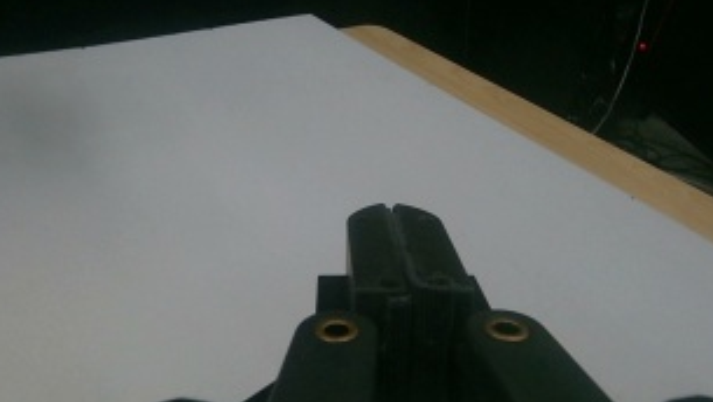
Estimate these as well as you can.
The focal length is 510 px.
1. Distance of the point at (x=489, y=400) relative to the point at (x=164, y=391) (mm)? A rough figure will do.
174
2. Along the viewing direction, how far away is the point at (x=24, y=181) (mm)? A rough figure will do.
292
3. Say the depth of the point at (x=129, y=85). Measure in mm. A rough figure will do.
405
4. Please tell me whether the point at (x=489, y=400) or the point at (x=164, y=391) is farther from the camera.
point at (x=164, y=391)
